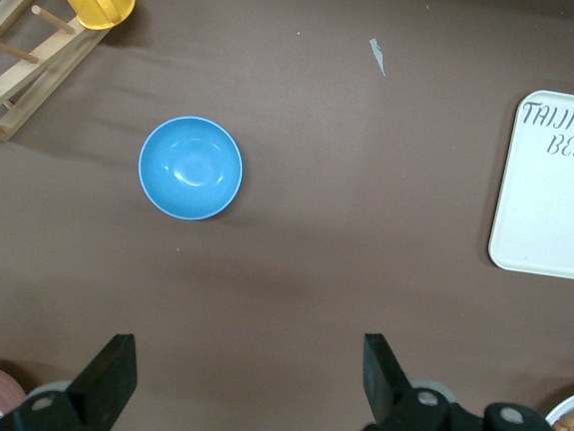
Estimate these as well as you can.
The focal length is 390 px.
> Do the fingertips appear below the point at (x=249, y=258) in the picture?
Yes.
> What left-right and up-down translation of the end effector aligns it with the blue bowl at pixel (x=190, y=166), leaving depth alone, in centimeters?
You'd go 10.8 cm to the left and 7.1 cm up.
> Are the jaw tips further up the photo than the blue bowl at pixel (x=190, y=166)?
No.
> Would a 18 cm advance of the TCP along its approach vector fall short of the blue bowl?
Yes.
